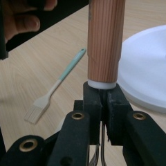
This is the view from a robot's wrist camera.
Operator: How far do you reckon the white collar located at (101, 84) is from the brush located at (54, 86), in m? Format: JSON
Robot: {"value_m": 0.221}
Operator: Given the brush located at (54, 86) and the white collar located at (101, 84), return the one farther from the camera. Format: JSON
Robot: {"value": "brush"}
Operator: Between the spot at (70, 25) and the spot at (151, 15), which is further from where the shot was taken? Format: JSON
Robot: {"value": "spot at (70, 25)"}
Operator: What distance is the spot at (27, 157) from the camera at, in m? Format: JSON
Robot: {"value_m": 0.051}
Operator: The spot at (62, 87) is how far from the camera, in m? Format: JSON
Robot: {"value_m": 0.297}
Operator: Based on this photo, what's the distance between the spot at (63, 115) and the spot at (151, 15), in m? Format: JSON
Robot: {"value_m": 0.330}
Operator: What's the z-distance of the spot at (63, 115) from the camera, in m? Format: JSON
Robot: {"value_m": 0.250}
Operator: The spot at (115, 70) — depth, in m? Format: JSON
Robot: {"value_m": 0.087}
